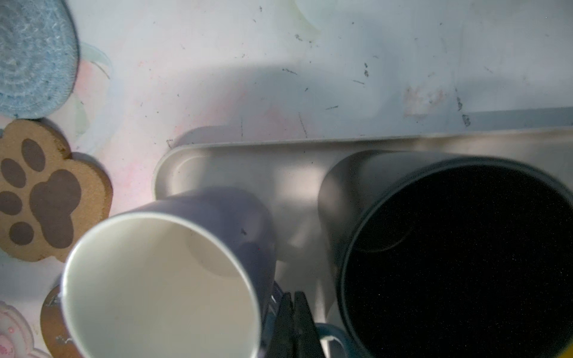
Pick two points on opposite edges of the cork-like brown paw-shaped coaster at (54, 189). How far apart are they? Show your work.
Physical size ≈ 10.6 cm
Opposite edges: (55, 131), (55, 257)
Size in pixels = 257 - 131 = 126 px
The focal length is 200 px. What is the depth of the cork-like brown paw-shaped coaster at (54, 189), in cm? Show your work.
Distance from the camera = focal length · physical size / size in pixels = 200 · 10.6 / 126 = 16.8 cm
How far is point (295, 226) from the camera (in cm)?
16.8
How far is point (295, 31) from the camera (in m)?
0.145
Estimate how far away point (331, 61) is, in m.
0.147
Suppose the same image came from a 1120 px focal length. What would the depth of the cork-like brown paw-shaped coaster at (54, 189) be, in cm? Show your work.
Distance from the camera = focal length · physical size / size in pixels = 1120 · 10.6 / 126 = 94.2 cm
